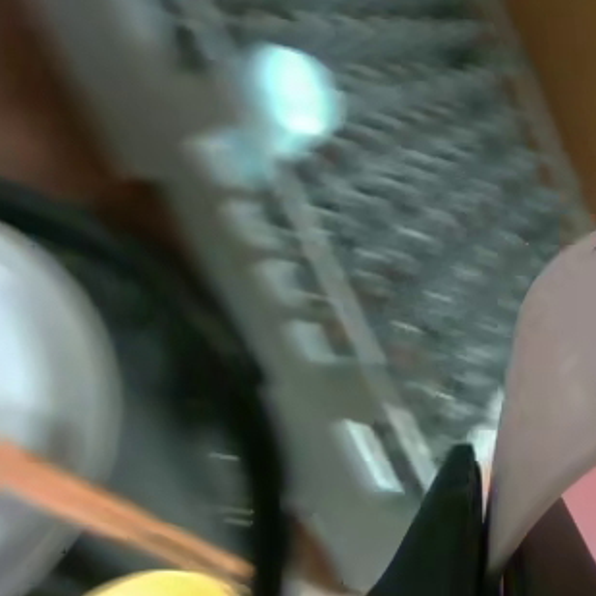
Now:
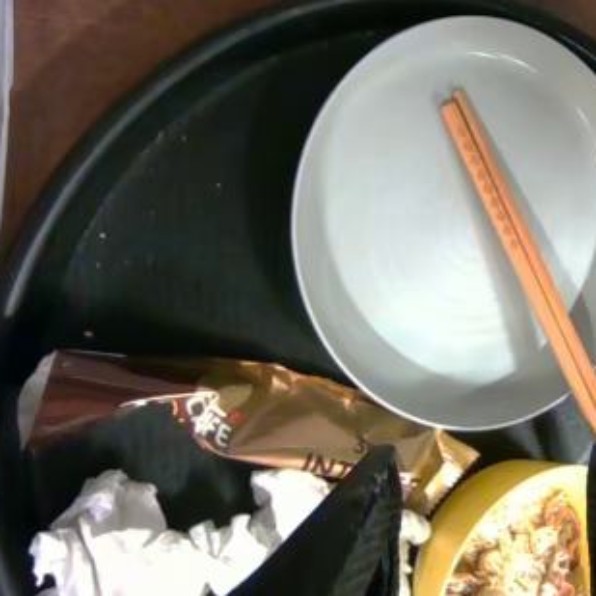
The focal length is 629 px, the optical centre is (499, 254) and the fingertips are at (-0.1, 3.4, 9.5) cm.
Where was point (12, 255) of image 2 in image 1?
out of view
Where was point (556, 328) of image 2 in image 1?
[30, 485]
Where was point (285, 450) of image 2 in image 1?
out of view
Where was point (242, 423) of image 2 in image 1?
out of view
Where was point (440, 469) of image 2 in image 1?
out of view
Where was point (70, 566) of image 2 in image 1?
out of view
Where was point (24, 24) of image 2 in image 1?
out of view
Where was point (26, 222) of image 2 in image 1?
out of view
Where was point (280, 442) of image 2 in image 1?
out of view
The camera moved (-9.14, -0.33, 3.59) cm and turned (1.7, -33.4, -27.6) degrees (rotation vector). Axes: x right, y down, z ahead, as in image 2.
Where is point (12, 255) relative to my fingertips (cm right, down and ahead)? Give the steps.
In image 1: out of view, so can't triangulate
Depth ≈ 19.5 cm
Right of the camera ≈ -15.3 cm
Down from the camera ≈ 0.0 cm
Offset = (right, down, depth) - fingertips = (-15.3, 0.0, 19.5) - (-0.1, 3.4, 9.5) = (-15.2, -3.4, 10.0) cm
If I closed now, would that point be between the fingertips? no
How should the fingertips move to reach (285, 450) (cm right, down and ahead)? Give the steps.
In image 1: out of view, so can't triangulate
Depth ≈ 23.5 cm
Right of the camera = (x - centre x) × depth / focal length = (285 - 499) × 23.5 / 629 = -8.0 cm
Down from the camera = (y - centre y) × depth / focal length = (450 - 254) × 23.5 / 629 = 7.3 cm
Offset = (right, down, depth) - fingertips = (-8.0, 7.3, 23.5) - (-0.1, 3.4, 9.5) = (-7.9, 3.9, 14.0) cm
If I closed now, would that point be between the fingertips? no
